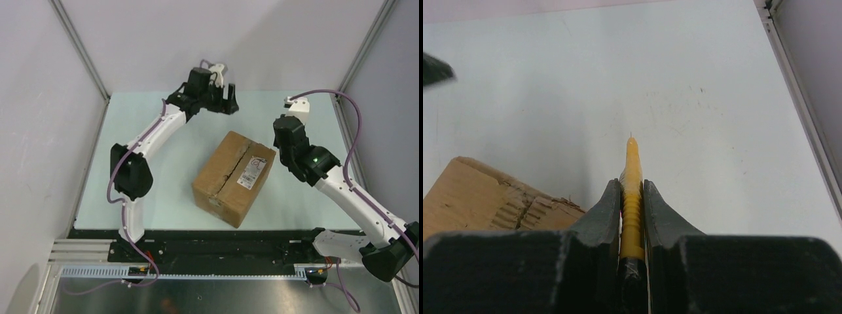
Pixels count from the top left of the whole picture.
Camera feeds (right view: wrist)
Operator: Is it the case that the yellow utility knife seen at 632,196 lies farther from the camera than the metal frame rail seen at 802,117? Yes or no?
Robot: No
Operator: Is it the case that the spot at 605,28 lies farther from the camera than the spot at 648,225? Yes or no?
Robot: Yes
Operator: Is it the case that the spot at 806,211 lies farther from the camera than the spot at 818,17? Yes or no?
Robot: No
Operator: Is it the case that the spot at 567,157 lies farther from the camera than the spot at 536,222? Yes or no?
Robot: Yes
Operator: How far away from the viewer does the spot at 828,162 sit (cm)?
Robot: Approximately 47.0 cm
